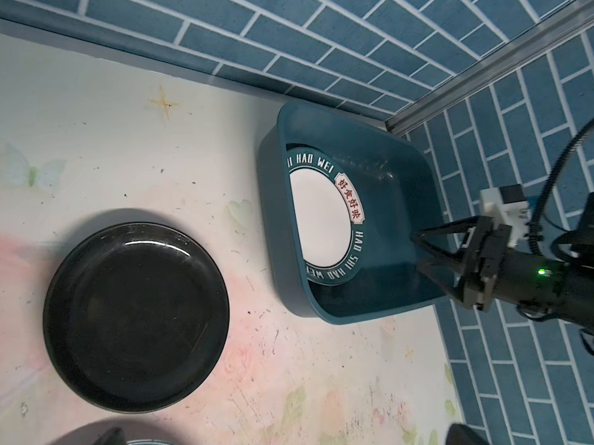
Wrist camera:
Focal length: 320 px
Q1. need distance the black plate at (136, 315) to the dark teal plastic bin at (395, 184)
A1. The estimated distance from the dark teal plastic bin at (395, 184) to the black plate at (136, 315) is 47.0 cm.

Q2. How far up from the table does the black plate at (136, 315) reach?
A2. As it sits, the black plate at (136, 315) is 1.5 cm tall.

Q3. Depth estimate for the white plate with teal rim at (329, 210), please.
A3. Seen from the camera, the white plate with teal rim at (329, 210) lies at a depth of 44.3 cm.

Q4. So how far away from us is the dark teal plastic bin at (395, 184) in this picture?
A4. Seen from the camera, the dark teal plastic bin at (395, 184) lies at a depth of 58.0 cm.

